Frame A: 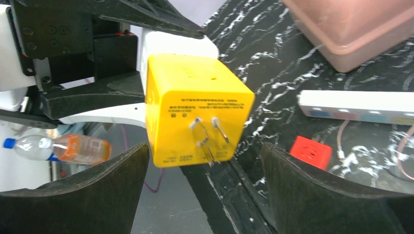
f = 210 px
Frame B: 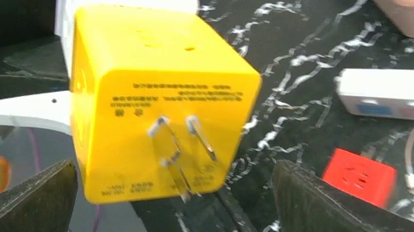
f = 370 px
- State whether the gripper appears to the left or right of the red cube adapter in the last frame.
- left
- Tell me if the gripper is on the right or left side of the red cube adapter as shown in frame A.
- left
